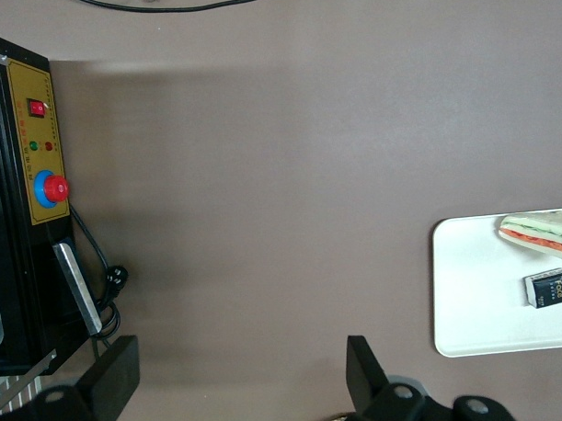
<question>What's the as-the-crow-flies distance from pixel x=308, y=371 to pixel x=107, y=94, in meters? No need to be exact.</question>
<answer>0.58</answer>
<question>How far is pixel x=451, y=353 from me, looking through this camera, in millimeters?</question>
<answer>641</answer>
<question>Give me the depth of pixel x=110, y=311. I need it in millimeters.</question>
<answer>608</answer>
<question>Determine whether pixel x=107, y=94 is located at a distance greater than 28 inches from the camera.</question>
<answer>no</answer>
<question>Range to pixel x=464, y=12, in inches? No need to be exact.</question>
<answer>22</answer>
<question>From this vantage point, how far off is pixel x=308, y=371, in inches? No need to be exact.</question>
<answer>25</answer>
